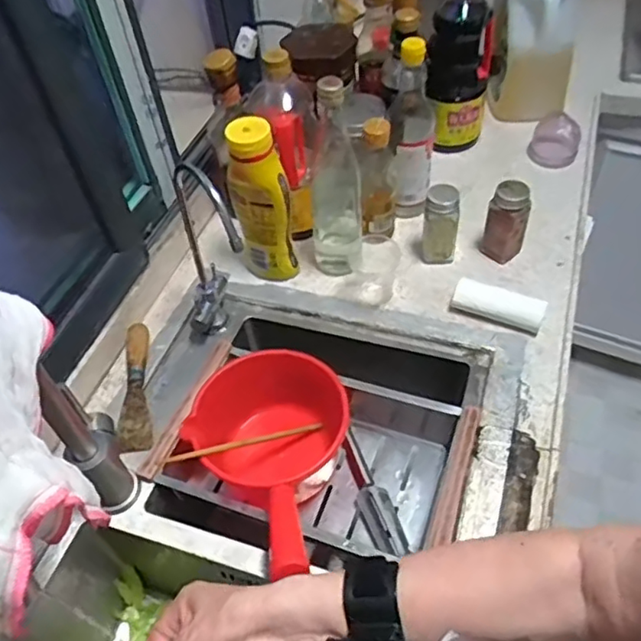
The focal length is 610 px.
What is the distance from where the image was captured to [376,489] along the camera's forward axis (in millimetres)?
729

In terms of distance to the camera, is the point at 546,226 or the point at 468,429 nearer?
the point at 468,429

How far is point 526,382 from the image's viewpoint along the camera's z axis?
0.746 meters

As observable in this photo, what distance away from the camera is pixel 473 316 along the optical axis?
2.683 ft

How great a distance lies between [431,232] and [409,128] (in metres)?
0.194

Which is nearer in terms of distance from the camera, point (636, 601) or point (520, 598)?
point (636, 601)

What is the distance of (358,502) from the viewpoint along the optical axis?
0.718 meters

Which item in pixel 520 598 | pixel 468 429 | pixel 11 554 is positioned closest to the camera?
pixel 11 554

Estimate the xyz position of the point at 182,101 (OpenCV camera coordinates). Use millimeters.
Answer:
(-271, -428, 1210)

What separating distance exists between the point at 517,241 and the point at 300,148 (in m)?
0.335

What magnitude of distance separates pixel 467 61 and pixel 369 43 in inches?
8.53

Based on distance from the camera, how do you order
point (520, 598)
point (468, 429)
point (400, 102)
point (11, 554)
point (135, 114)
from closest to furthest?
point (11, 554)
point (520, 598)
point (468, 429)
point (135, 114)
point (400, 102)

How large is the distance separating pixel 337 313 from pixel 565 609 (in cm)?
52.8

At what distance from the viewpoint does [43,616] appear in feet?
2.116

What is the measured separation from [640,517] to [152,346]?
4.435ft

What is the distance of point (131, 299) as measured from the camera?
0.822 metres

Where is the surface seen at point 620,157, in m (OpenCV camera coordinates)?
(0.642, -0.347, 1.330)

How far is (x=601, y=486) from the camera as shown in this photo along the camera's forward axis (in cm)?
155.6

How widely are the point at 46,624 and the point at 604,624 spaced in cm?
56.8

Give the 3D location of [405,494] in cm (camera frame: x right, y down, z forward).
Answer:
(10.2, 20.8, 72.8)

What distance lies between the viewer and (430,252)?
889 mm

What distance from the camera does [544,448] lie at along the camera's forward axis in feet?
2.229

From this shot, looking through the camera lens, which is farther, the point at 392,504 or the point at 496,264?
the point at 496,264
